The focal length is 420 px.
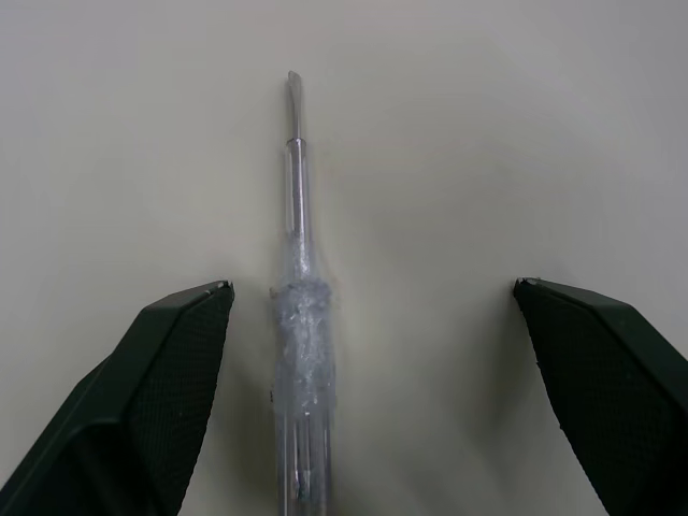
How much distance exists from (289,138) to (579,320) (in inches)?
3.02

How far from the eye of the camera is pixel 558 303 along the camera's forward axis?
0.080 m

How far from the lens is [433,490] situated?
9.0 cm

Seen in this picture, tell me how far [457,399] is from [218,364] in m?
0.052

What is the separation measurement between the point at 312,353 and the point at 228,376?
0.020 meters

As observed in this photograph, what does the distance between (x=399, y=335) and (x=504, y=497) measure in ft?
0.130

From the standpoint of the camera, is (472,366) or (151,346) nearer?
(151,346)

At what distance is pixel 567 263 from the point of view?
99mm

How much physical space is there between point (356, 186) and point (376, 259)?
19 mm

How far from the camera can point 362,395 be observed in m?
0.093

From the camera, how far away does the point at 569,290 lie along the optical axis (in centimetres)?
8.4

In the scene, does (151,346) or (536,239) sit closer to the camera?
(151,346)

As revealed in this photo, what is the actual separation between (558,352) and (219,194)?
3.29 inches

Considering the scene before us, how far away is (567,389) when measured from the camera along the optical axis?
7.7 cm

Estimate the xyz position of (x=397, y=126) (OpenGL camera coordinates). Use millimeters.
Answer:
(13, 33, -107)

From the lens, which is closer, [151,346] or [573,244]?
[151,346]

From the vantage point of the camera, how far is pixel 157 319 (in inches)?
2.77

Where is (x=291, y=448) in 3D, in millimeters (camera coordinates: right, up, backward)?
(-11, -42, -93)

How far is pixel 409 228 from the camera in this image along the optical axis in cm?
10.2

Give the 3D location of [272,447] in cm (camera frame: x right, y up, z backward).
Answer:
(-1.6, -4.2, -9.3)

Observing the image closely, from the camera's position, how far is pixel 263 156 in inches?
4.22
